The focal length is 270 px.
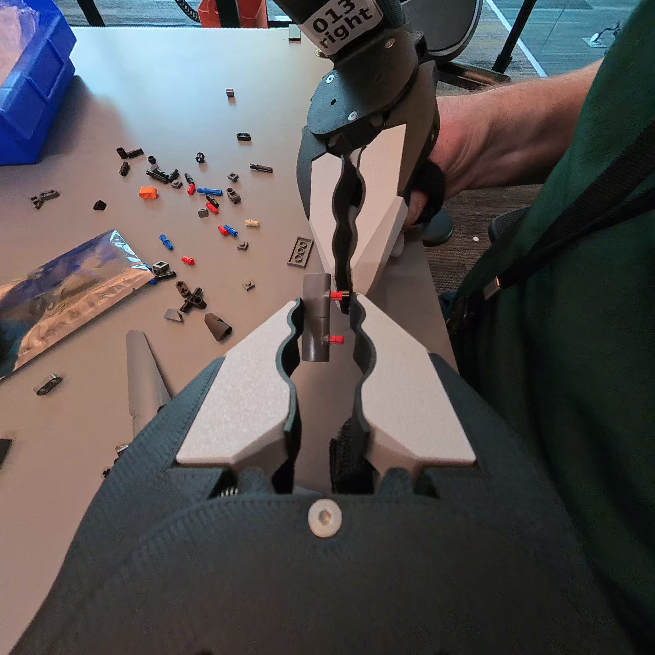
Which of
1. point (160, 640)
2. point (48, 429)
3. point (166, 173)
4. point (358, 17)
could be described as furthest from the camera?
point (166, 173)

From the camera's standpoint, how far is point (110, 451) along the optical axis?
176 millimetres

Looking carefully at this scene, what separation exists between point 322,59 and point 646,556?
57.6 cm

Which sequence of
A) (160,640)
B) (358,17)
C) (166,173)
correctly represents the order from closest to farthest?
(160,640) → (358,17) → (166,173)

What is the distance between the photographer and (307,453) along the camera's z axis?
18.0 centimetres

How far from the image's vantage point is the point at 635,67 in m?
0.129

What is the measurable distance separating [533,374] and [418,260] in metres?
0.128

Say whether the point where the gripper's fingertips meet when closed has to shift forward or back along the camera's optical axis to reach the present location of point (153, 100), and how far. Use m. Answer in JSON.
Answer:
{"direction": "forward", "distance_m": 0.187}

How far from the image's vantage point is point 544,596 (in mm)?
41

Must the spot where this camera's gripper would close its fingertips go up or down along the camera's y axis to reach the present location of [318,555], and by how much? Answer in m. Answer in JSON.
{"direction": "down", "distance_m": 0.053}

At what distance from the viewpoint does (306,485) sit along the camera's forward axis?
17.2cm

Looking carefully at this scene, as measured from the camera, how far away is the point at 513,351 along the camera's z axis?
7.12 inches

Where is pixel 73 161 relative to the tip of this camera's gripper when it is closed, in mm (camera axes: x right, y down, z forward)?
(-268, -160, 138)

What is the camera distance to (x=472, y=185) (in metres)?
0.234

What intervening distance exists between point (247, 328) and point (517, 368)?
0.190m

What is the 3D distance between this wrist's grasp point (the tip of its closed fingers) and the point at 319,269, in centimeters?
9.7

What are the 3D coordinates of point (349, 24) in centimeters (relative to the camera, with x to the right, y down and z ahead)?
(1.2, -16.7, 15.2)

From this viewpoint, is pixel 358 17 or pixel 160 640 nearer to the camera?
pixel 160 640

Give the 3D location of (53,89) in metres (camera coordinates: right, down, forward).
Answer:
(-0.290, -0.251, 0.291)

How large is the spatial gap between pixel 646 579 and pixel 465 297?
0.176 metres

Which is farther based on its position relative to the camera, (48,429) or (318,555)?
(48,429)

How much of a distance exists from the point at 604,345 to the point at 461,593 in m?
0.151

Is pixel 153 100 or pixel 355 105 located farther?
pixel 153 100

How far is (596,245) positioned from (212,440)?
0.190 m

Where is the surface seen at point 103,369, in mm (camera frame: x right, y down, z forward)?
(-161, 30, 198)

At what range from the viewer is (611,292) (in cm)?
12.9

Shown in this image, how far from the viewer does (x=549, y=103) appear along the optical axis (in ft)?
0.638
